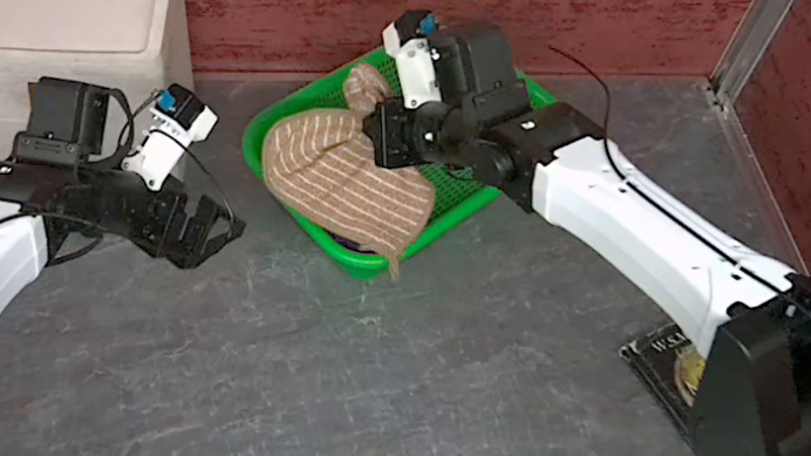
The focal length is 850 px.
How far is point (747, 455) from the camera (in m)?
0.51
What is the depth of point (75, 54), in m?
0.91
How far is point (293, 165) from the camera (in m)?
0.92
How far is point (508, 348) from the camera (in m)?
0.97
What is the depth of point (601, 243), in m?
0.60
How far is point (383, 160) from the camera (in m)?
0.80
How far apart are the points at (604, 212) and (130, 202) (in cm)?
38.7
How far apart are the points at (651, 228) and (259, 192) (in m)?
0.44
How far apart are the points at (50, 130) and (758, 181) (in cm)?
99.9
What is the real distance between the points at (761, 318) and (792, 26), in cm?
79.7
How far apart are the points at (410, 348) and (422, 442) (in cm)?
10.8
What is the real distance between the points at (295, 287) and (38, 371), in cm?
30.9
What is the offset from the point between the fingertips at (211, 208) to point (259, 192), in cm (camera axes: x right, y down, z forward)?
4.6, -1.3, 5.8
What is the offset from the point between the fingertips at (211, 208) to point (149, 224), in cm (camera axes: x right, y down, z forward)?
-4.8, 0.9, -8.9
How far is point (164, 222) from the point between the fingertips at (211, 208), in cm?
10.8
